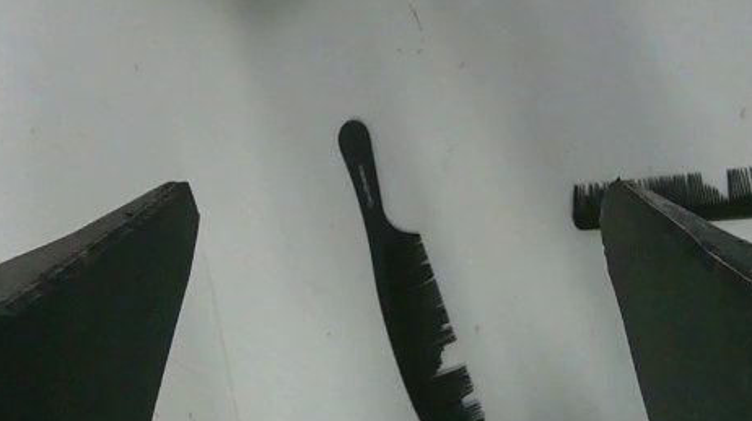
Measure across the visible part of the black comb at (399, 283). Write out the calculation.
True size ≈ 3.3 cm
Edges: (378, 291), (431, 272)
Size in pixels = √((431 − 378)² + (291 − 272)²) = 56 px
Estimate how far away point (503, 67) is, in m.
0.44
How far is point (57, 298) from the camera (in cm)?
9.0
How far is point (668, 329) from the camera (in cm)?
11.3
